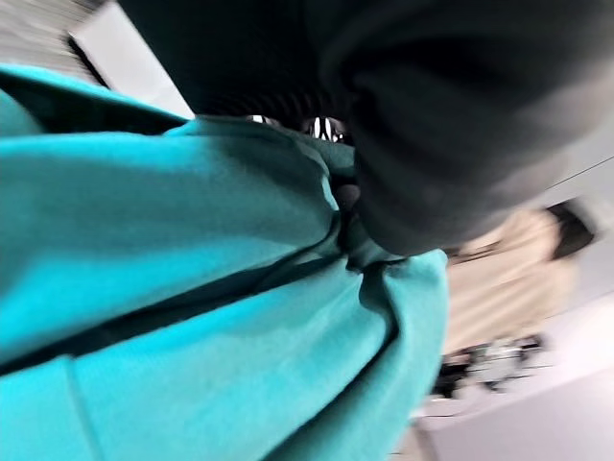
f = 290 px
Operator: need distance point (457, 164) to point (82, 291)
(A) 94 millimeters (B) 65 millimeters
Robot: (A)
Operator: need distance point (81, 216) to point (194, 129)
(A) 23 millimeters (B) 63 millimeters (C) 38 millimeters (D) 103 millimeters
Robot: (C)
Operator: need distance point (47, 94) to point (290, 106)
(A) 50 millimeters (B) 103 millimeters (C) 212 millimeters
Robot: (B)
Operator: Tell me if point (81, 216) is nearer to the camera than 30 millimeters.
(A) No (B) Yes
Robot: (A)
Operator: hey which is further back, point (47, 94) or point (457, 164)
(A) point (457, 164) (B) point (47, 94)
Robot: (B)
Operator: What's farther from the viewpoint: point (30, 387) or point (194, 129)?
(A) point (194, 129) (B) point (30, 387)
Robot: (A)
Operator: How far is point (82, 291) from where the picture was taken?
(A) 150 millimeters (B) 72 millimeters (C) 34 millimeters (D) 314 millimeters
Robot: (B)
